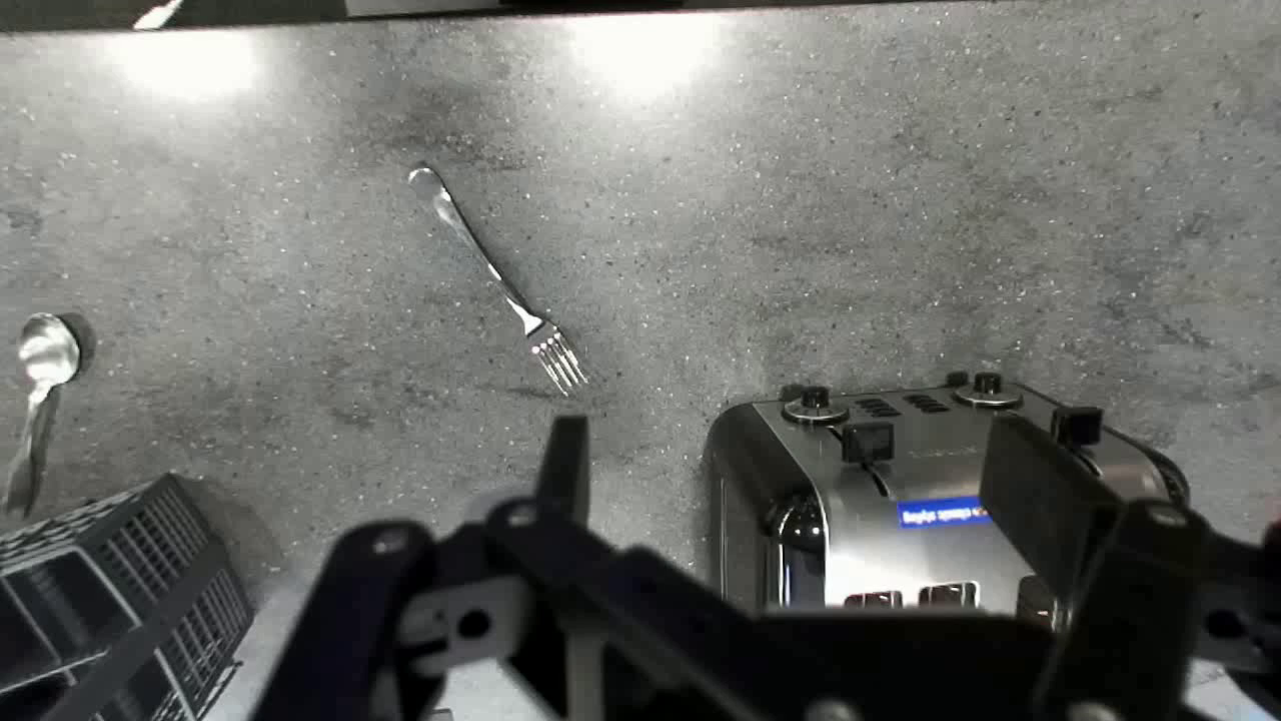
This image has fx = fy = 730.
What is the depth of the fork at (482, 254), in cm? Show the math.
True size ≈ 20.0 cm
Endpoints: (419, 167), (579, 387)
Size in pixels = √((579 − 419)² + (387 − 167)²) = 272 px
Distance from the camera = focal length × true size / size in pixels = 730 × 20.0 / 272 = 53.7 cm
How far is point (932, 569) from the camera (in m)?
0.45
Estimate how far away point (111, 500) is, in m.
0.54
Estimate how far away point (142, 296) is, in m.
0.53
